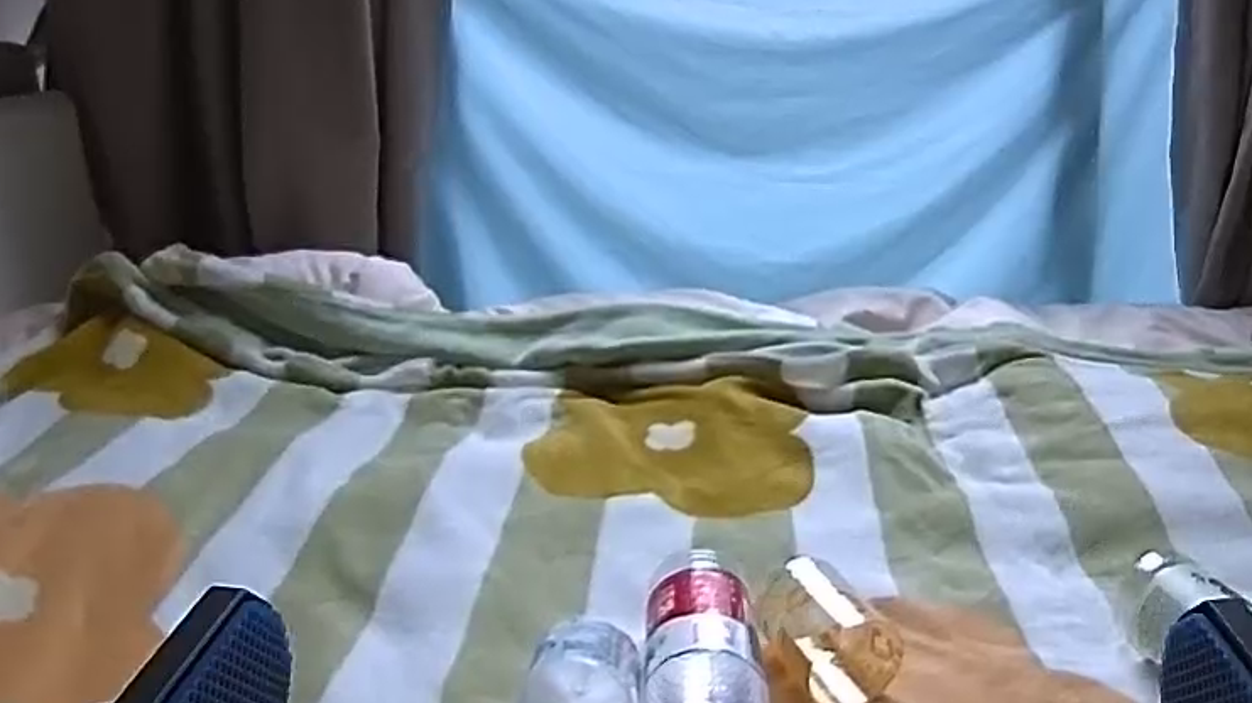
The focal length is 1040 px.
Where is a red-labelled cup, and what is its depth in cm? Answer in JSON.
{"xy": [703, 663], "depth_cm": 51.2}
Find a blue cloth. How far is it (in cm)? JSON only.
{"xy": [800, 80], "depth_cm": 139.5}
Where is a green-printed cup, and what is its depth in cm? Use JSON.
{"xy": [1171, 582], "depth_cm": 54.8}
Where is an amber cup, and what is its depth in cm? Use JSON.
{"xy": [830, 658], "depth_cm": 58.6}
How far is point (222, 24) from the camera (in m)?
1.168
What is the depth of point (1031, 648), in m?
0.588
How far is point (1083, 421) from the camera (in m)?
0.845
